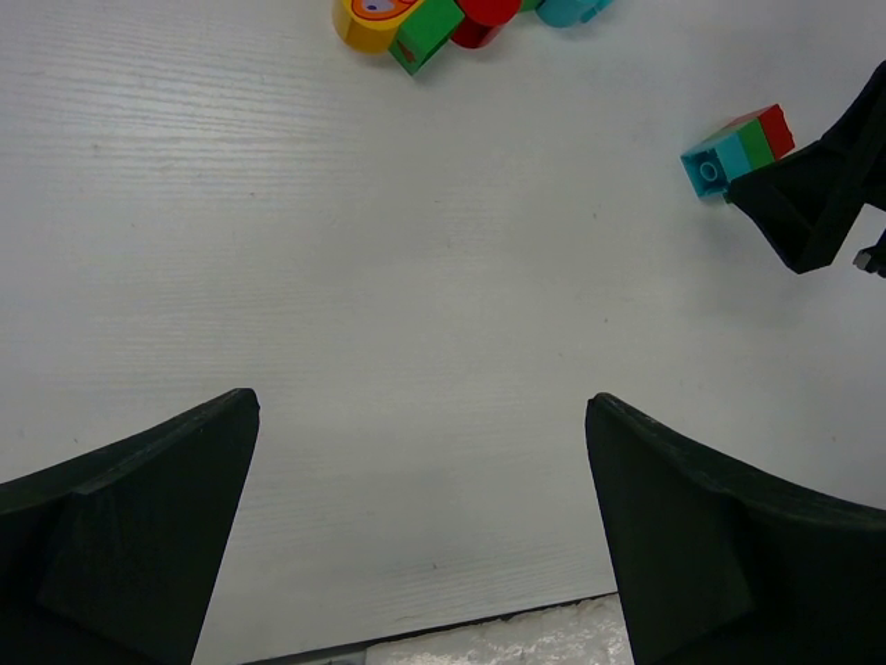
Query: If the glossy square teal brick at <715, 162> swapped spots with whatever lies at the centre of the frame, would the glossy square teal brick at <715, 162> head right or left?
Result: left
Query: Would the glossy square teal brick at <715, 162> have to move rightward in the picture to reach its centre?
Result: no
Query: Starting a slow upward pan at the bottom of the picture, which would a viewer see before the other: the glossy square teal brick at <715, 162> or the green lego at <432, 24>?
Result: the glossy square teal brick
Query: Going from the bottom of the image toward the top, which do you get to later: the green lego at <432, 24> or the glossy square teal brick at <715, 162>?
Result: the green lego
